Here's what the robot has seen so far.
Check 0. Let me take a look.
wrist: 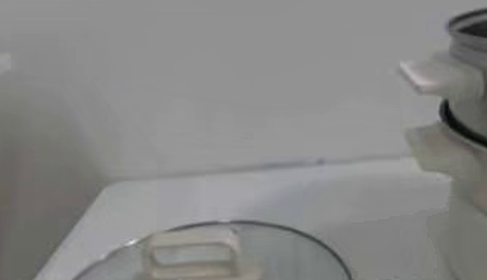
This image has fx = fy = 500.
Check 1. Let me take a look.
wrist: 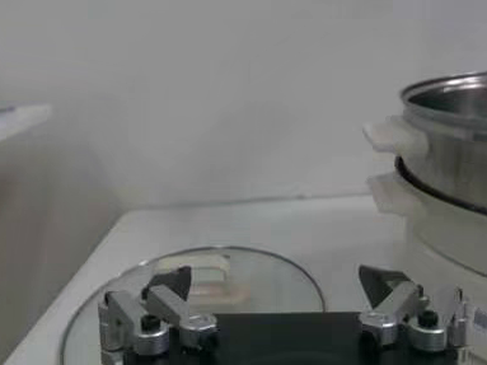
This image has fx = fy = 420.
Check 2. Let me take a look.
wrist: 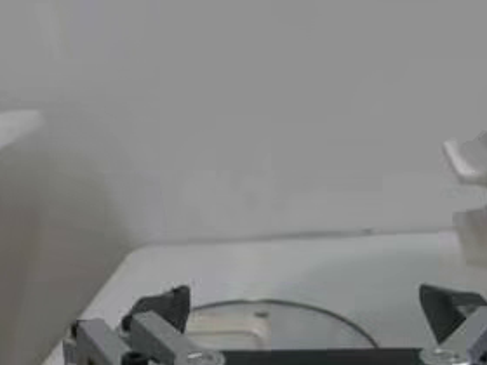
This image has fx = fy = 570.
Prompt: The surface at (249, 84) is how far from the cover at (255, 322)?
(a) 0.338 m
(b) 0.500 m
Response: (a)

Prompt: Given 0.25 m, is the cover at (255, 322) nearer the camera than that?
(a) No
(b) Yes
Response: (a)

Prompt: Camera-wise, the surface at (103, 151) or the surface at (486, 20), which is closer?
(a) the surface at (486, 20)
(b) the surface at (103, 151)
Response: (a)

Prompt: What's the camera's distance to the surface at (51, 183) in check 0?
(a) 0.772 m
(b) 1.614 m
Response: (a)

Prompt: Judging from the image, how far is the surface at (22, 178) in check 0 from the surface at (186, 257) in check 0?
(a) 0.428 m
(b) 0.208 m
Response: (a)

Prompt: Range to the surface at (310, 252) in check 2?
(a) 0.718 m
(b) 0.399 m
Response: (a)

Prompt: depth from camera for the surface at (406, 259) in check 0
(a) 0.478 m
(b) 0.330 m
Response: (a)

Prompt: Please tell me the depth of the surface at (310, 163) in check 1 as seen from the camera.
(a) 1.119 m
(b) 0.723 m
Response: (b)

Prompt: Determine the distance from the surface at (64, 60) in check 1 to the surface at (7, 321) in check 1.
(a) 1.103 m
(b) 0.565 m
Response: (b)

